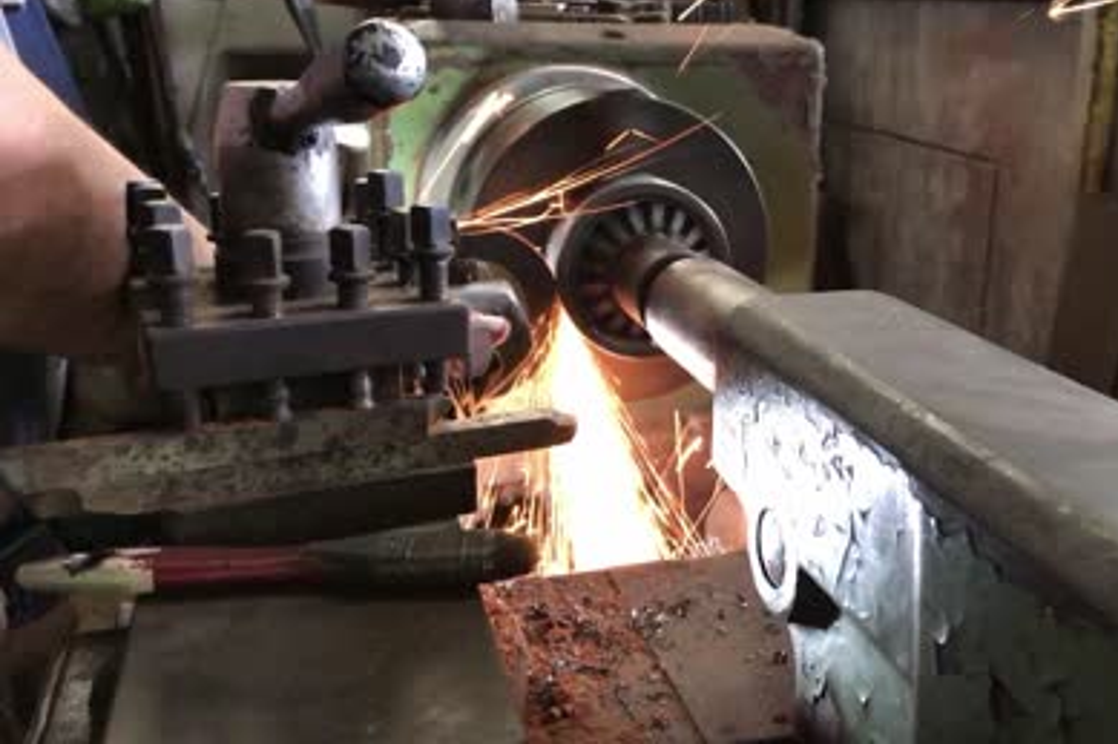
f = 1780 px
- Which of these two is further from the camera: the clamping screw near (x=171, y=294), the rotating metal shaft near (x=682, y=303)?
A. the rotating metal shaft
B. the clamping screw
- A
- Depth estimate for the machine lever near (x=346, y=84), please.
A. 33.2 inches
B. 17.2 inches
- A
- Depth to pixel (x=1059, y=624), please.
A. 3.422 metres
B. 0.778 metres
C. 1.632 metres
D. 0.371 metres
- B
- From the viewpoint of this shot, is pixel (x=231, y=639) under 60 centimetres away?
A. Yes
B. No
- B
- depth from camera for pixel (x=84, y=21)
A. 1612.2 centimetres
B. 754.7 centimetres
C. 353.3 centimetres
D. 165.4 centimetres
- D
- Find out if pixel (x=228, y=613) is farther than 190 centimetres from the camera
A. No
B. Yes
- A
